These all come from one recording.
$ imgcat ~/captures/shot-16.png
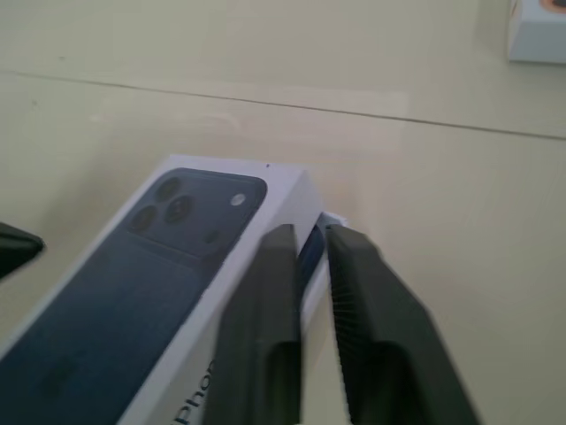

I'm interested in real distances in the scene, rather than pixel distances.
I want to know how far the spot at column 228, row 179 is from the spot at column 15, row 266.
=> Just about 0.085 m.
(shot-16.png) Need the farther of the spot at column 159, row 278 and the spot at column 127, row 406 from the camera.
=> The spot at column 159, row 278, it's more distant.
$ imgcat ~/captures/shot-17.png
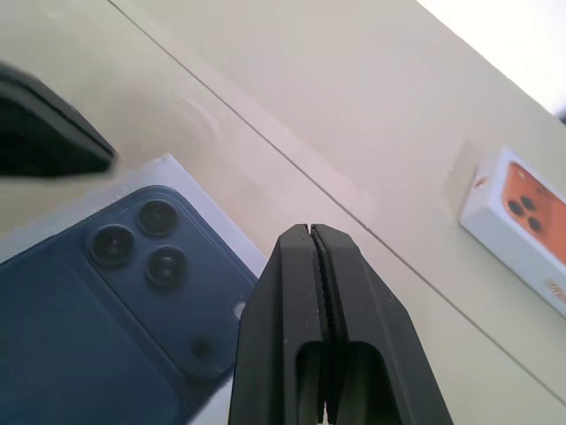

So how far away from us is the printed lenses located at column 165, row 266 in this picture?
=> 0.129 m from the camera.
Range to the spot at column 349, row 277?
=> I'd estimate 0.070 m.
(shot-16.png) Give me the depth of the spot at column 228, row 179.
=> The depth is 0.132 m.
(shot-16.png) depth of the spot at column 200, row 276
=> Approximately 0.106 m.
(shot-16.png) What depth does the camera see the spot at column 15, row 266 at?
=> Looks like 0.128 m.
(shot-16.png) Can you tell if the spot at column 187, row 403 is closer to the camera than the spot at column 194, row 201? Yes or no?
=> yes
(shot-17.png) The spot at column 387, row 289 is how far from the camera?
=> It's roughly 0.069 m from the lens.
